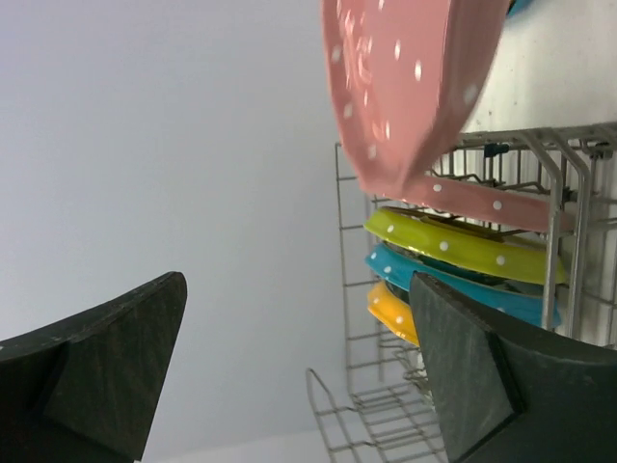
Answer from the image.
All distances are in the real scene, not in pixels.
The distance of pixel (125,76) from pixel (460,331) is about 62.8 centimetres.
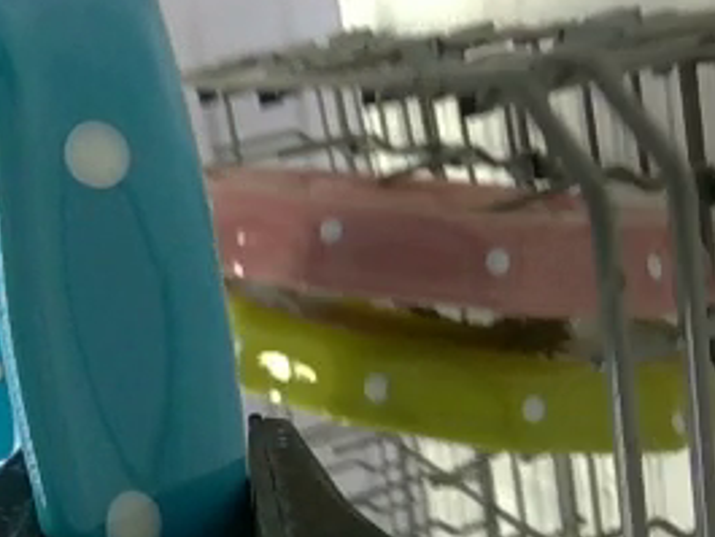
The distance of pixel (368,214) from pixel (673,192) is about 8.6 centimetres.
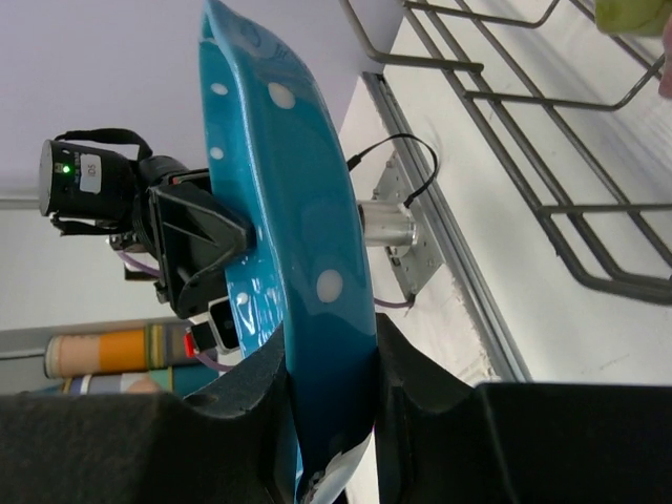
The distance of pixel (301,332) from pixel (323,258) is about 1.8 centimetres.
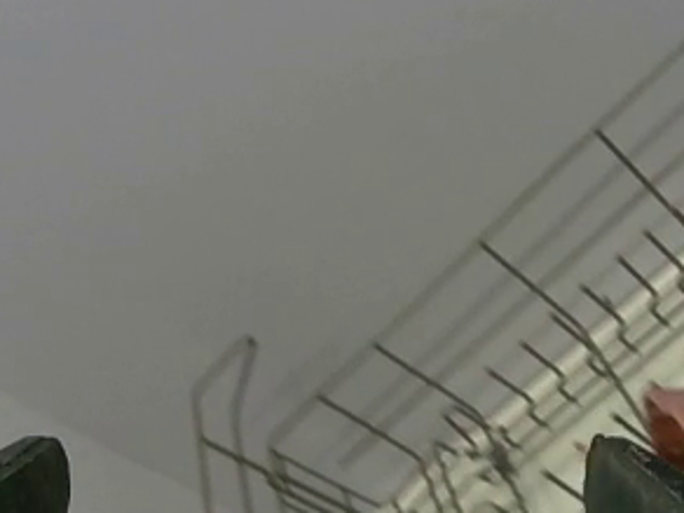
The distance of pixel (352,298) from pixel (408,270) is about 4.5 centimetres.
